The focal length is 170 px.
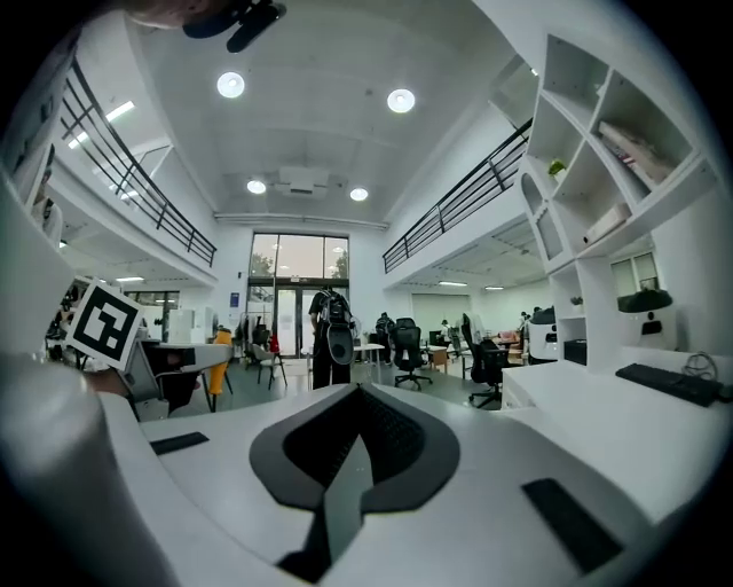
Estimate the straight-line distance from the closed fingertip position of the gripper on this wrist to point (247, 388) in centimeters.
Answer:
354.7

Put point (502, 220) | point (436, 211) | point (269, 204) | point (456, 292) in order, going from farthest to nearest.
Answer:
point (456, 292)
point (269, 204)
point (436, 211)
point (502, 220)

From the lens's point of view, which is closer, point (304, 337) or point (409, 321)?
point (409, 321)

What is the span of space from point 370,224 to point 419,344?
4.725m

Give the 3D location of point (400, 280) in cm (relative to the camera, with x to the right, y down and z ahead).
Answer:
(116.7, -56.5, 502.9)

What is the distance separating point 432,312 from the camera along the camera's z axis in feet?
18.748

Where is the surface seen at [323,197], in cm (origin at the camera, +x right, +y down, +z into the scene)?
(-114.8, -310.8, 475.6)

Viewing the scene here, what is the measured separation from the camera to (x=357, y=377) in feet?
10.877

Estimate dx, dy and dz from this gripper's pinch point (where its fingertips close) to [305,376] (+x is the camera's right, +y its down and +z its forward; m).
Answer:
(-1.189, 1.604, 3.313)

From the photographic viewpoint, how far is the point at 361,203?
5.251 m

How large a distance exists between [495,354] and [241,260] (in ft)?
20.625

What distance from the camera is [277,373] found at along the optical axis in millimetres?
3575

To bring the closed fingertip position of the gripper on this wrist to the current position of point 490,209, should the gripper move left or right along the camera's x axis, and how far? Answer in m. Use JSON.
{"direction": "right", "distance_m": 2.097}

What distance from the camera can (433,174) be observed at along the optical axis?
143.23 inches

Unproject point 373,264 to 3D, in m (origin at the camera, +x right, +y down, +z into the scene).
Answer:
(0.449, -1.228, 5.936)

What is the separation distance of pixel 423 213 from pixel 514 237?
2294 millimetres

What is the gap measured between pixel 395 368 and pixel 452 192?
13.715 ft

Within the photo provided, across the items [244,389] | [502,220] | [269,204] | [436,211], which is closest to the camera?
[502,220]

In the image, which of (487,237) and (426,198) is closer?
(487,237)

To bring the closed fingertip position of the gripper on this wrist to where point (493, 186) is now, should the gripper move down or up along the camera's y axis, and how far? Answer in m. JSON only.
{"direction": "up", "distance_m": 1.971}

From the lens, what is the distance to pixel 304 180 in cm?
406.9

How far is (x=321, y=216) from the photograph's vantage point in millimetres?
5549

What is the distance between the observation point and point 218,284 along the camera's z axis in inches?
167.12

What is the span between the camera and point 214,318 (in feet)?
13.028

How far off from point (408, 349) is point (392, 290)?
3.487m

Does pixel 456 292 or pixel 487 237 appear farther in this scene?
pixel 456 292

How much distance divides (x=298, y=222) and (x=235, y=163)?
2673 mm
